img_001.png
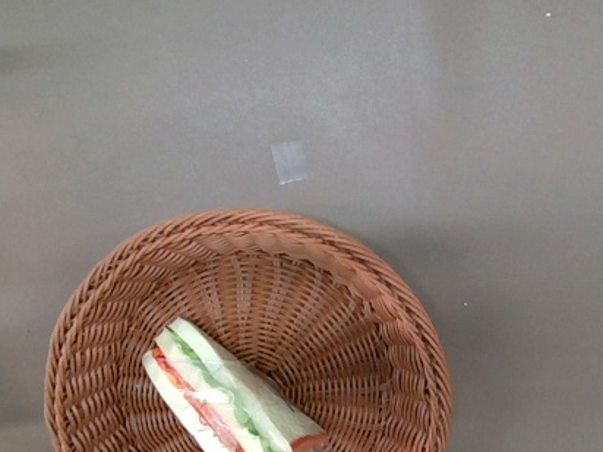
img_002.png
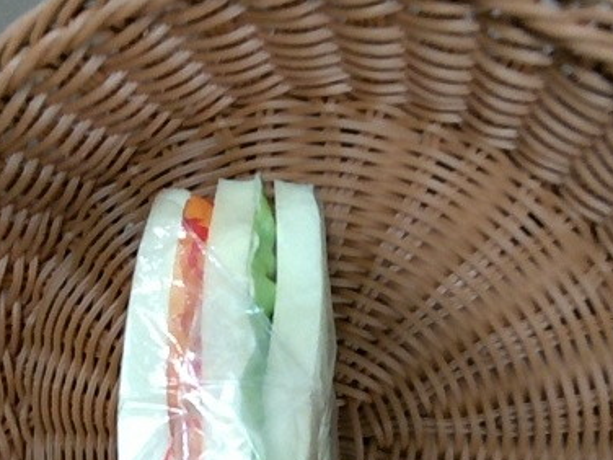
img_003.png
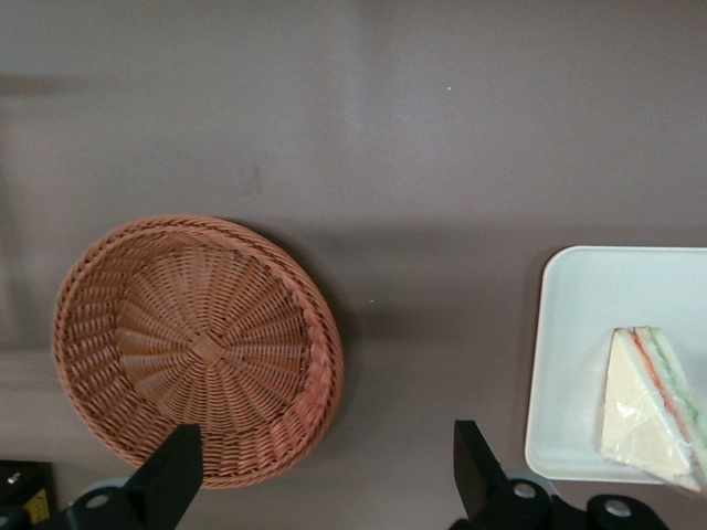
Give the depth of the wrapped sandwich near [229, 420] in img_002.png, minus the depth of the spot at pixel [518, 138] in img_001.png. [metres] -0.298m.
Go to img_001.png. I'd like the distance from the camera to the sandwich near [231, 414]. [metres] Approximately 0.361m.
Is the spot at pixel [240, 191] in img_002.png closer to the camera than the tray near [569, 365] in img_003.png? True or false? True.
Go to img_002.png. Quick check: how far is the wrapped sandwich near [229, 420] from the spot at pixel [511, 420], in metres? Approximately 0.113m.
